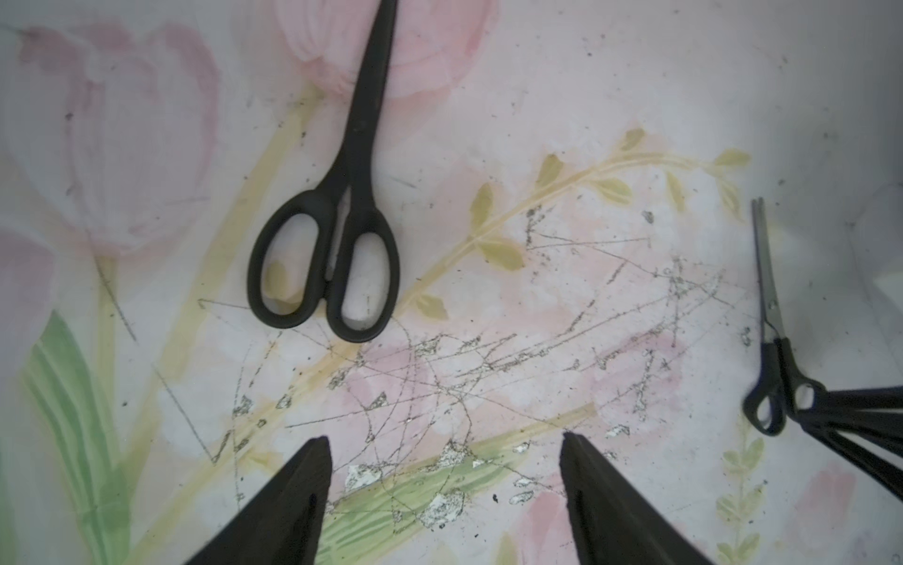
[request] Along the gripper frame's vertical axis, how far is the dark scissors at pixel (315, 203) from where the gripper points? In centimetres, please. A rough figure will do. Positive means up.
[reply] 5
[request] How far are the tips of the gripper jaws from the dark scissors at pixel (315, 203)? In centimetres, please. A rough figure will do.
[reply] 12
